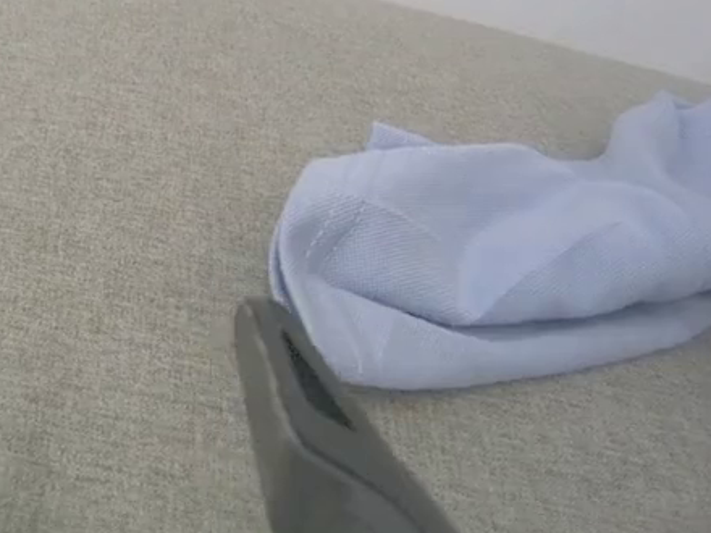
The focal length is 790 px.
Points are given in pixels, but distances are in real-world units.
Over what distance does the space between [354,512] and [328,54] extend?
282 millimetres

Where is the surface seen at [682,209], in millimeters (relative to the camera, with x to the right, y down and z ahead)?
(84, -15, 244)

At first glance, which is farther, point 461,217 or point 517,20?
point 517,20

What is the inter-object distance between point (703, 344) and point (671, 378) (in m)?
0.02

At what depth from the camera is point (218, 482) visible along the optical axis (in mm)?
172

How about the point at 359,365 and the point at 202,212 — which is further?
the point at 202,212

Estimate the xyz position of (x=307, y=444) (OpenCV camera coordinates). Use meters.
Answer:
(-0.005, 0.018, 0.084)

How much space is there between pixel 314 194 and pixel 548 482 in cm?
8.8

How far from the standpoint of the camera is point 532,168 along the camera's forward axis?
0.26 metres

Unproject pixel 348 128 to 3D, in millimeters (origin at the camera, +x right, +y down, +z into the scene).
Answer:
(-3, -48, 291)

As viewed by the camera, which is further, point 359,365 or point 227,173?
point 227,173

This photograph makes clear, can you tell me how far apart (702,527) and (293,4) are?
0.860 ft

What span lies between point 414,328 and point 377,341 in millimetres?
11

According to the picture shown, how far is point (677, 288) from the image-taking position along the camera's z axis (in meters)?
0.24

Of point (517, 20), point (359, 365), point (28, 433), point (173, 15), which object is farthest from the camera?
point (517, 20)

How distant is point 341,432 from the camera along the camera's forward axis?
8.7 centimetres

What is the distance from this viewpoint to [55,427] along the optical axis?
164 millimetres

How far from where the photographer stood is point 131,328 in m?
0.19

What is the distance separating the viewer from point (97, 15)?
29.8 cm

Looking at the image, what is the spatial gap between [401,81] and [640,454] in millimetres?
173

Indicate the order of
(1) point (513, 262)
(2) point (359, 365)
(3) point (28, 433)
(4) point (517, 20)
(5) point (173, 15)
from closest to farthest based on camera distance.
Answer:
(3) point (28, 433)
(2) point (359, 365)
(1) point (513, 262)
(5) point (173, 15)
(4) point (517, 20)

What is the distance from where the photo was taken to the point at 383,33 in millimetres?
375

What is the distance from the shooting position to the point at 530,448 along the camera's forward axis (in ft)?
0.70
